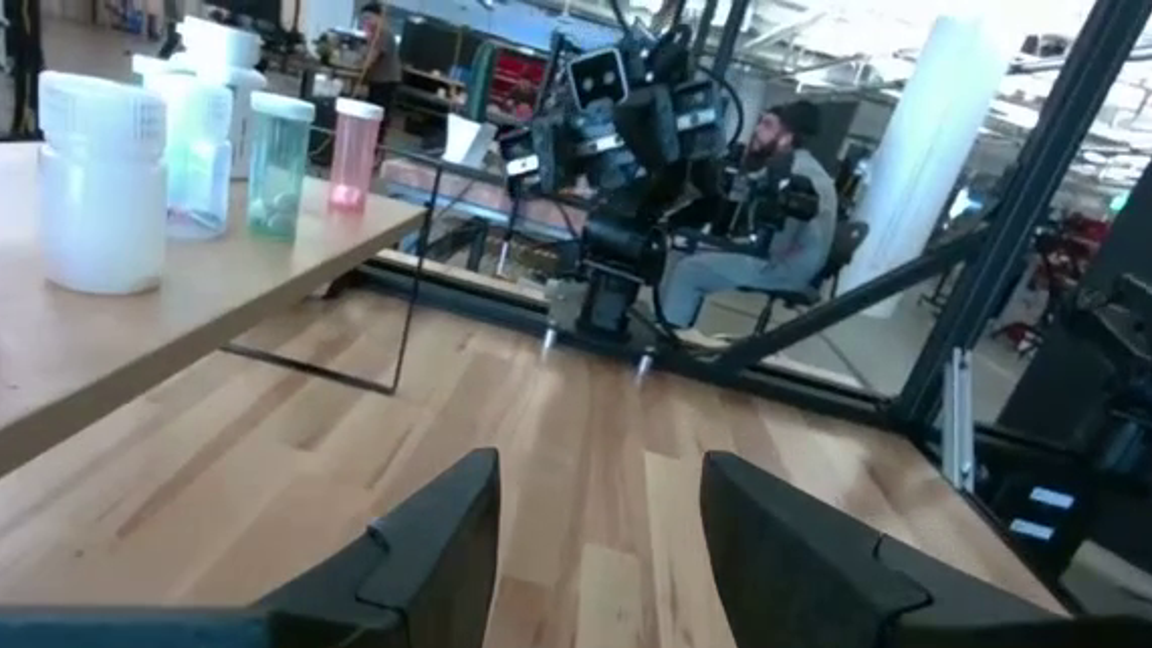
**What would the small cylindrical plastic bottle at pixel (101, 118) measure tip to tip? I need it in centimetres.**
6.3 cm.

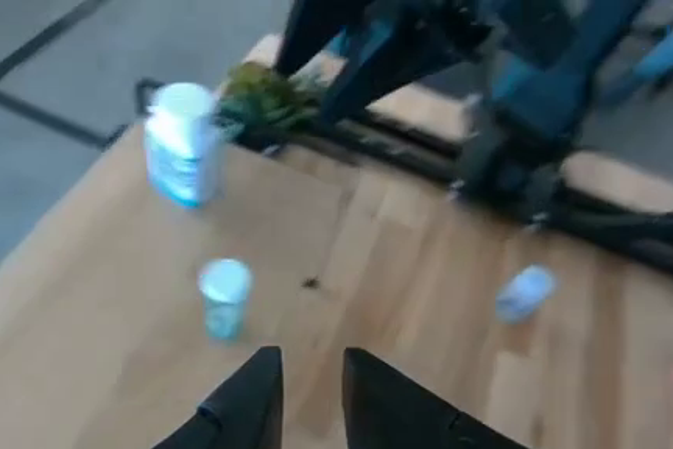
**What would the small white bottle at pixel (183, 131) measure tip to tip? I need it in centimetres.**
8.8 cm.

